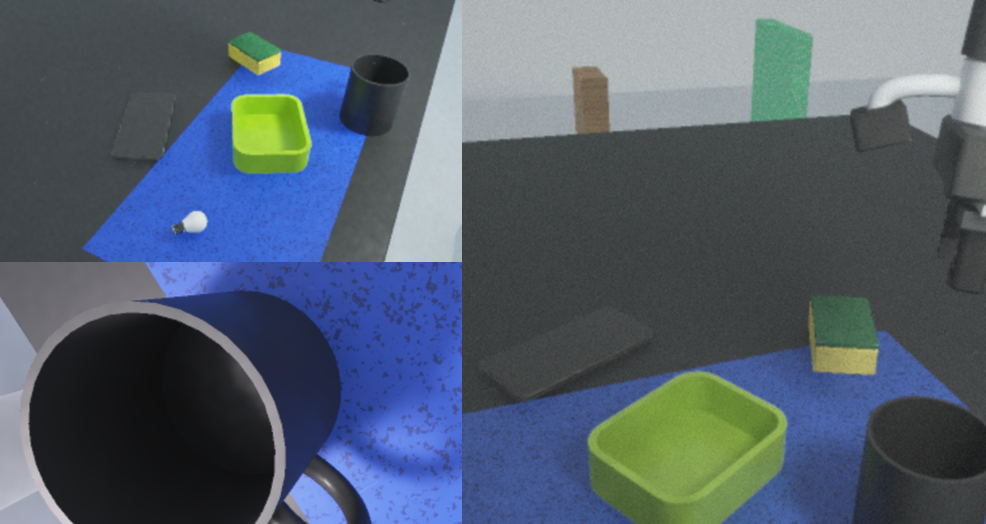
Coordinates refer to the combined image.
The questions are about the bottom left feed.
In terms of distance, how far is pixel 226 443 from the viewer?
11.16 inches

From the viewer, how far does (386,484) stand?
265 millimetres

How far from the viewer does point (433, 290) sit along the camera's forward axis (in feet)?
0.799

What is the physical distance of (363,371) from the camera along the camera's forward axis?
25.9 centimetres

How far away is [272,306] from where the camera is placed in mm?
240
